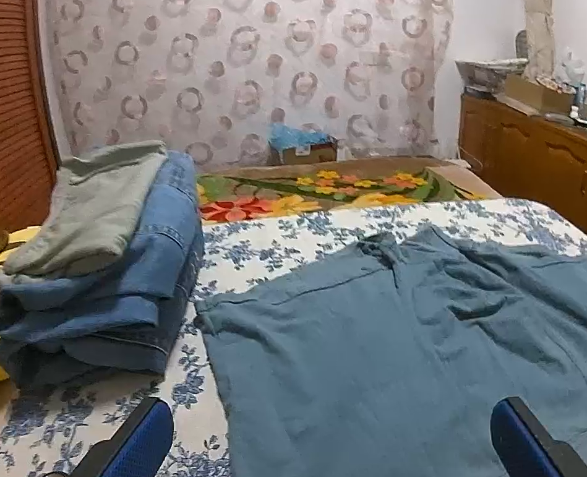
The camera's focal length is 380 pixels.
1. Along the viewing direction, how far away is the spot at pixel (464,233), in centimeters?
47.4 cm
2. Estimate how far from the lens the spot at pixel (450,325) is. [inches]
12.2 in
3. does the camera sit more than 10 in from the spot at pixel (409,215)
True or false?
true
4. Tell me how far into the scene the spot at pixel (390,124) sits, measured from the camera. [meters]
2.331 m
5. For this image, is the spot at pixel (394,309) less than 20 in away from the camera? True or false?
true
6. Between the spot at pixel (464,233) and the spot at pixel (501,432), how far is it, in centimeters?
42.2 cm
